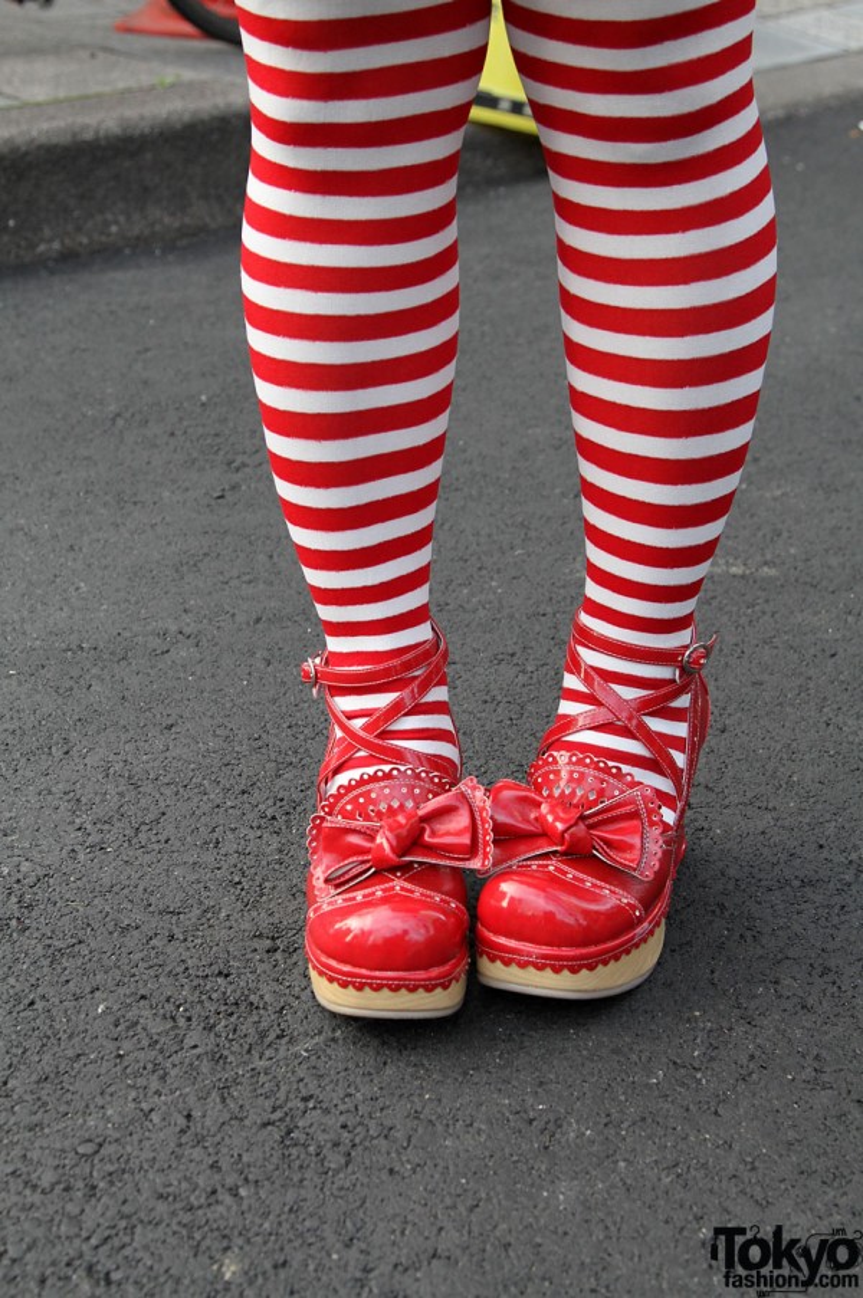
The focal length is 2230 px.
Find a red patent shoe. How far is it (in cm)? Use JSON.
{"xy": [390, 857], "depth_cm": 122.9}
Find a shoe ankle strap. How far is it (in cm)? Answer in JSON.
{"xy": [643, 702], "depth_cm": 128.2}
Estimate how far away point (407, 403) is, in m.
1.217
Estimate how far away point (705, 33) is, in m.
1.140
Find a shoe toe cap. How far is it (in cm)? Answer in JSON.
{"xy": [554, 910], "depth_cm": 122.5}
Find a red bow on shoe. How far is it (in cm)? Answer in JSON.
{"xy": [407, 837], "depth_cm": 123.2}
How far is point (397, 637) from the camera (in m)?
1.272
